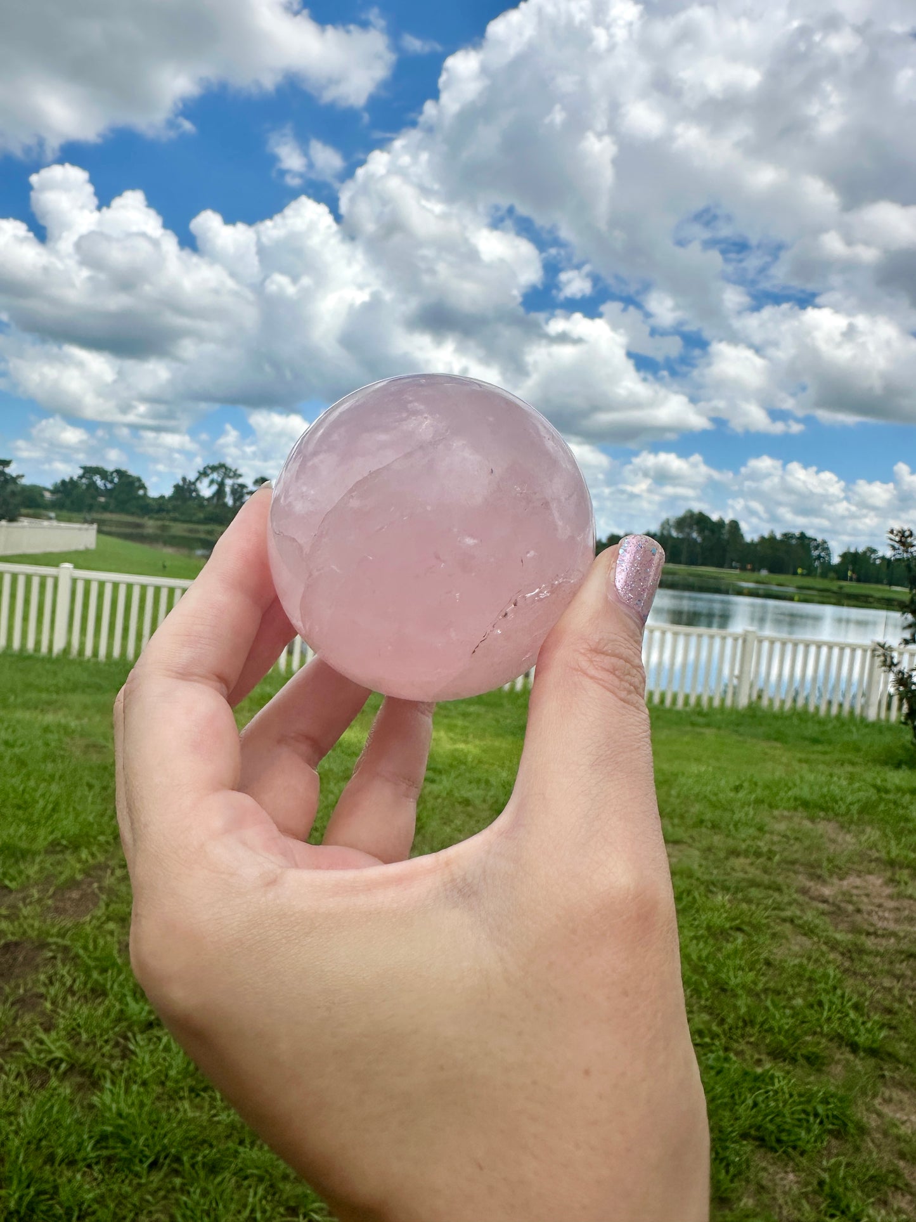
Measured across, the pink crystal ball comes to 63 mm.
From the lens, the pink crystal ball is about 201 mm away.
